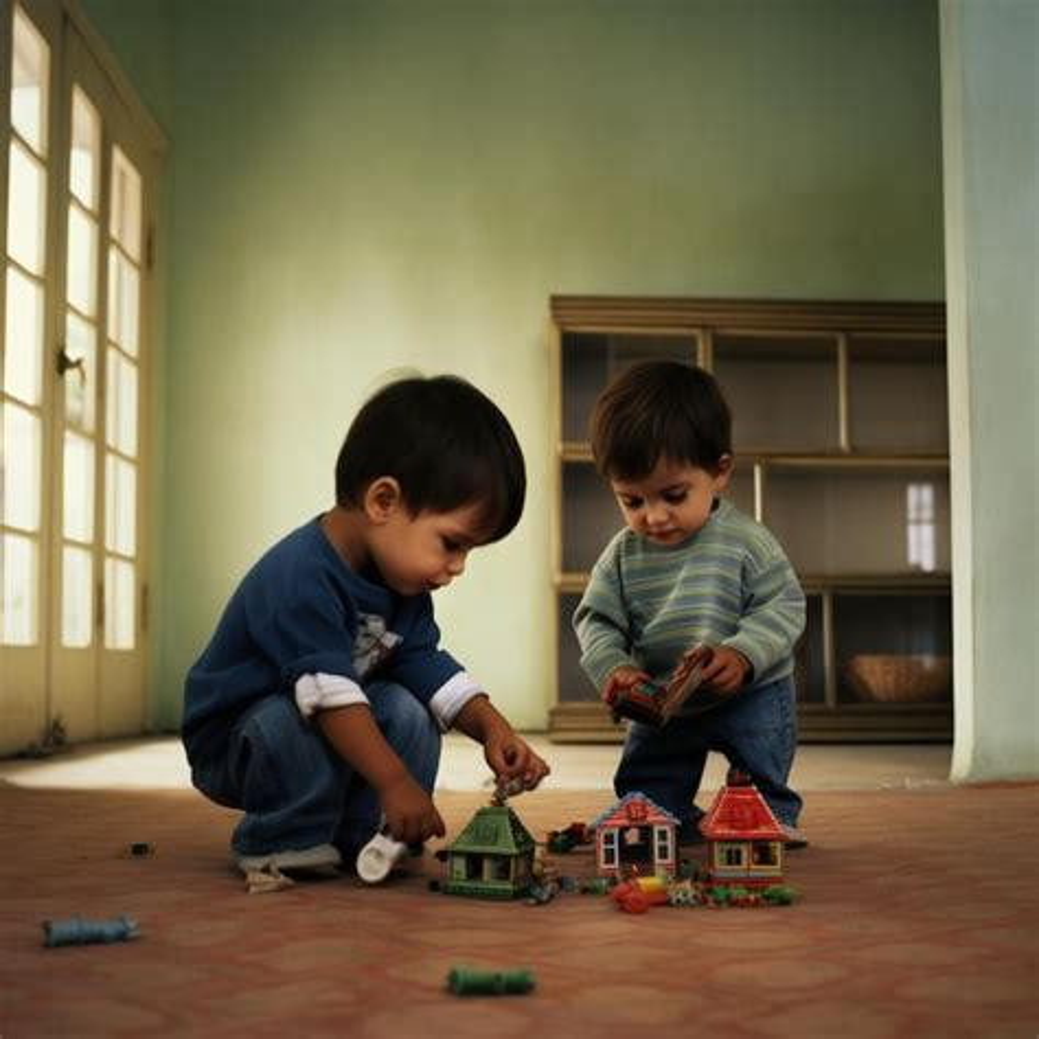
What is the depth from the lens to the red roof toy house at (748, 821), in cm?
159.3
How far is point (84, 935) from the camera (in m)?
1.268
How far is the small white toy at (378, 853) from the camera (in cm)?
161.8
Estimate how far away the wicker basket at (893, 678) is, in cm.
470.3
